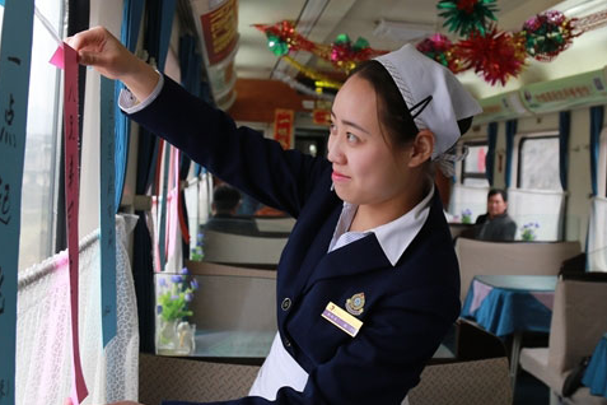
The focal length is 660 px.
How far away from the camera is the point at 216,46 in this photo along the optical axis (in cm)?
562

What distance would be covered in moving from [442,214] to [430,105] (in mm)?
227

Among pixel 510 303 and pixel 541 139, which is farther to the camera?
pixel 541 139

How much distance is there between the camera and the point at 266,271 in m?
3.61

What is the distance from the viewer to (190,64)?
19.7 feet

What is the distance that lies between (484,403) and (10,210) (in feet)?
5.42

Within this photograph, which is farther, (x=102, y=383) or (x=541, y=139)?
(x=541, y=139)

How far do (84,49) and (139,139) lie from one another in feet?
7.34

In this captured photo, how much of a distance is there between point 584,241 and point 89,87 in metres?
7.47

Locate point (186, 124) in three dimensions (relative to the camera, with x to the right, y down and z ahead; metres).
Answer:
(-0.23, -0.16, 1.33)

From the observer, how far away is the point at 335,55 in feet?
23.6

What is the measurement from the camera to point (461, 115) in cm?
126

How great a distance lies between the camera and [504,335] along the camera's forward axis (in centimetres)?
556

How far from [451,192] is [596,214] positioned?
6.03m

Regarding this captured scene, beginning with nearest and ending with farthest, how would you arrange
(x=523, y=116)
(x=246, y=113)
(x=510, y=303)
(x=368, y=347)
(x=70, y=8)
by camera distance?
1. (x=368, y=347)
2. (x=70, y=8)
3. (x=510, y=303)
4. (x=523, y=116)
5. (x=246, y=113)

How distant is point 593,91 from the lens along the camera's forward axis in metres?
7.09

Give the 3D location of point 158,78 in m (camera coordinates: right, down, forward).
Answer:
(-0.27, -0.23, 1.26)

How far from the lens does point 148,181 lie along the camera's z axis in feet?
10.8

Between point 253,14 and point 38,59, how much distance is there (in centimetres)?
653

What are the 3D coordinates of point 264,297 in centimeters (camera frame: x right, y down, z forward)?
(-19, 47, 342)

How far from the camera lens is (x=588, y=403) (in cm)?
394

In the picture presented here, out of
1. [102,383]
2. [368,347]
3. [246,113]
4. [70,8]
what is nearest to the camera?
[368,347]

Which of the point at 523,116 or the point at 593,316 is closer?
the point at 593,316
